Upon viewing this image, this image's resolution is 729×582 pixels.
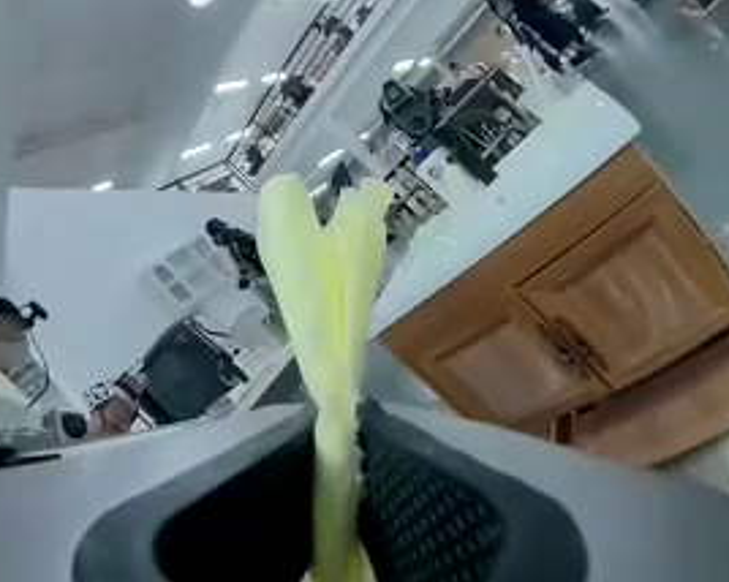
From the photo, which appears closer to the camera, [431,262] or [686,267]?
[686,267]

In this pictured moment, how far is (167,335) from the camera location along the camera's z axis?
2876 mm

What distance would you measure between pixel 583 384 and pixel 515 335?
6.45 inches

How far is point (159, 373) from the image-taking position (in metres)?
2.834

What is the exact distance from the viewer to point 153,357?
2.828m

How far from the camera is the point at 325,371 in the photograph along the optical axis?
10.0 cm

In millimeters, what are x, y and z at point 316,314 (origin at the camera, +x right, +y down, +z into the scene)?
(-11, 6, 100)

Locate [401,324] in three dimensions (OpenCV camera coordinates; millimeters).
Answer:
(70, 66, 793)

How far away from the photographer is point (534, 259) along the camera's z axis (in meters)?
0.623

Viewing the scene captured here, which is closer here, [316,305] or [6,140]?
[316,305]

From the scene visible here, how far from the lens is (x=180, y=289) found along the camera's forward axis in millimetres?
4153

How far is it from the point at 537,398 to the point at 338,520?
0.772m

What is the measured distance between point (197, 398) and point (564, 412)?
256.2 centimetres

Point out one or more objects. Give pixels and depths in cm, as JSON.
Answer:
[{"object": "cloth", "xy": [327, 314], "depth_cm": 10.0}, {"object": "cabinet", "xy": [599, 284], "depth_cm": 60.7}]

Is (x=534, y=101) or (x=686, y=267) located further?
(x=534, y=101)

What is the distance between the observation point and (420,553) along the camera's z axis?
0.083m

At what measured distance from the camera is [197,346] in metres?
2.874

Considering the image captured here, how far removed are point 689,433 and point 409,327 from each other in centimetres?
64.0
